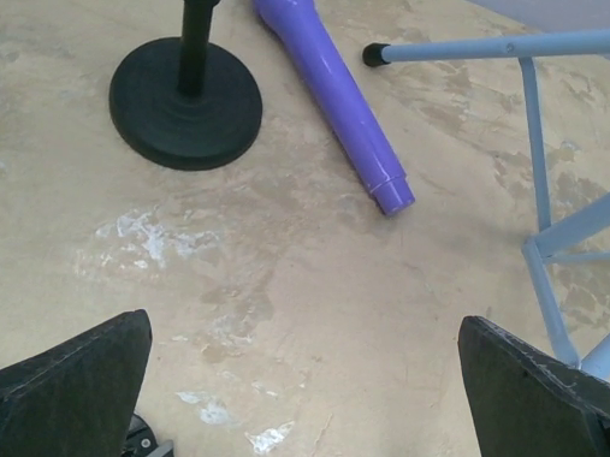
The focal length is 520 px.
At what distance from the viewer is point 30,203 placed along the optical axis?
1.109 ft

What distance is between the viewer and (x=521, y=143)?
1.552 feet

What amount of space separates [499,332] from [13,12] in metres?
0.415

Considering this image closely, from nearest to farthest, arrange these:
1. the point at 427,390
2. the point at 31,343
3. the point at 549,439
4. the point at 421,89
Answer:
the point at 549,439, the point at 31,343, the point at 427,390, the point at 421,89

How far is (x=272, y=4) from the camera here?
41.4 cm

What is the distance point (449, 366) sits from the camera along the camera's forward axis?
14.50 inches

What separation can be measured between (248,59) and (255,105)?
0.056 m

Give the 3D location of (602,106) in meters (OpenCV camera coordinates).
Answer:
(0.310, -0.127, 0.525)

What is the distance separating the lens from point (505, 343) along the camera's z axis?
0.367ft

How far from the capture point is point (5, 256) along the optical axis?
32.2 centimetres

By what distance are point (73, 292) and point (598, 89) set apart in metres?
0.532

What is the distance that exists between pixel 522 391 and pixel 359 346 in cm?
26.4

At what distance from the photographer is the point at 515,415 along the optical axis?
0.102 metres

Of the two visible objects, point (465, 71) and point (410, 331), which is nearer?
point (410, 331)

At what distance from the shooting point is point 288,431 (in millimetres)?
324

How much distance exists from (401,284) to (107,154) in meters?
0.228

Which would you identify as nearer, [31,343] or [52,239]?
[31,343]

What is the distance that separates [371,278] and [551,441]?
294 millimetres

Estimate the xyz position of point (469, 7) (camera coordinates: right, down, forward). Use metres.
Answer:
(0.170, -0.227, 0.529)

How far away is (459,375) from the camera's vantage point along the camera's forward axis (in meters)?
0.367

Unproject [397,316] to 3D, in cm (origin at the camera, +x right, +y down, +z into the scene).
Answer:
(6.7, 6.4, 37.3)

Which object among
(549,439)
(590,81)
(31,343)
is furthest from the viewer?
(590,81)
